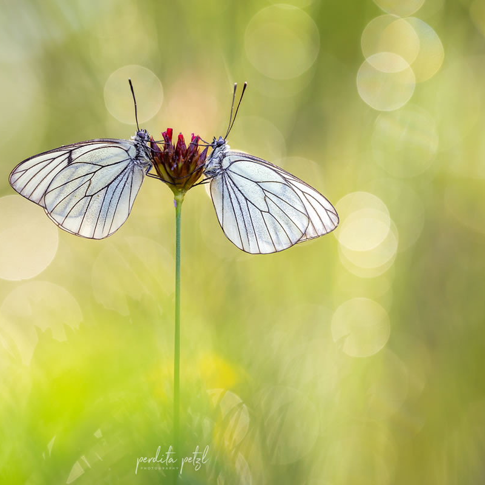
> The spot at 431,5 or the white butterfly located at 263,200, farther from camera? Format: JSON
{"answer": "spot at 431,5"}
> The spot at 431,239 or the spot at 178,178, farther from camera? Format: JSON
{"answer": "spot at 431,239"}
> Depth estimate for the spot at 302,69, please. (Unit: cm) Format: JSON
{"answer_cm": 19.4}
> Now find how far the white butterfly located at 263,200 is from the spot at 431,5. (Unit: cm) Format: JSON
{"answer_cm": 9.4}
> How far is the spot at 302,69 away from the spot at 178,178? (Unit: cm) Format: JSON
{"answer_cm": 11.9}
